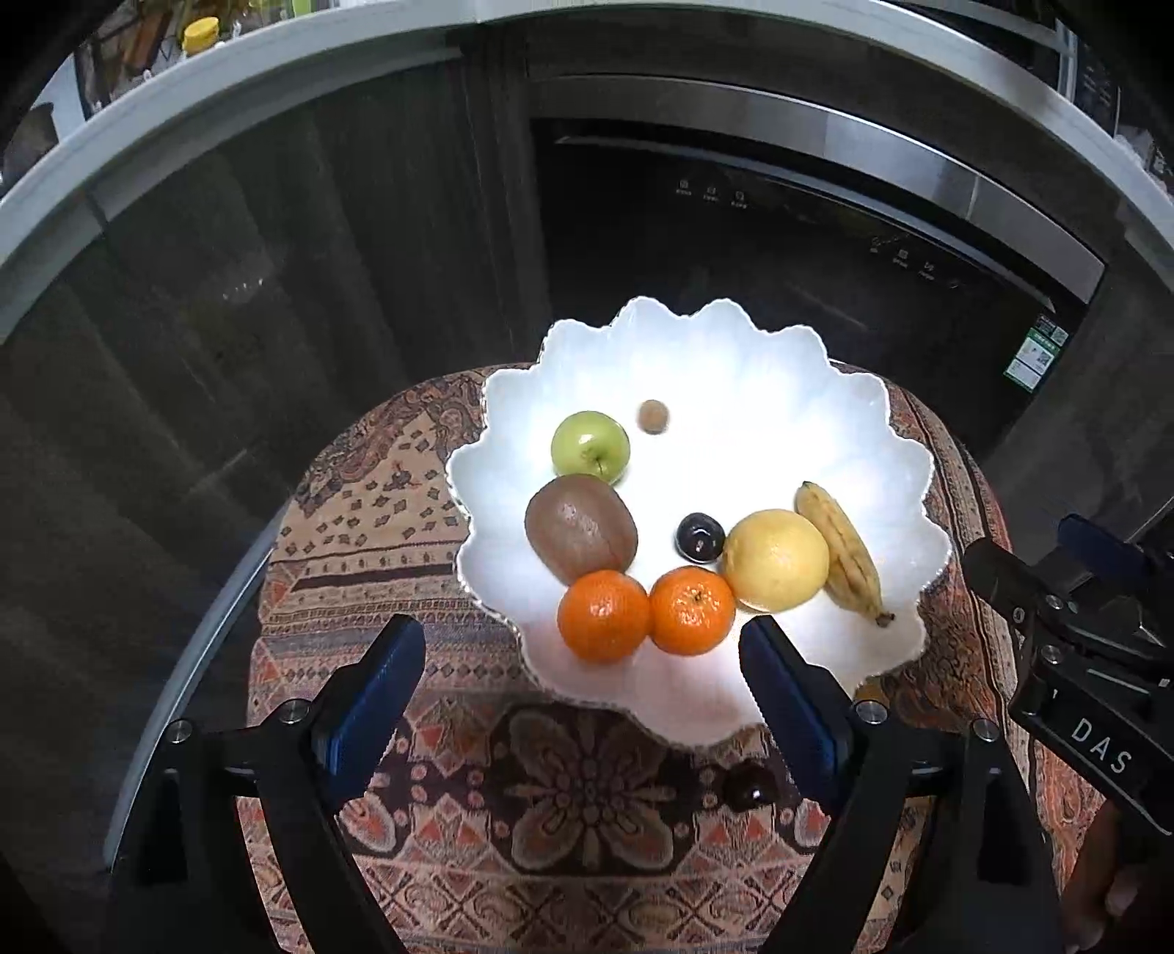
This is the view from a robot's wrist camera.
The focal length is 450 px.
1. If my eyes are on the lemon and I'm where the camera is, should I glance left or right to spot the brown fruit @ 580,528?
left
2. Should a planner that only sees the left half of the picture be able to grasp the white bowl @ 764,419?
no
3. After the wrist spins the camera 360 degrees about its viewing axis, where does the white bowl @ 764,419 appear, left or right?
right
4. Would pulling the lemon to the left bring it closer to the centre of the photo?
yes
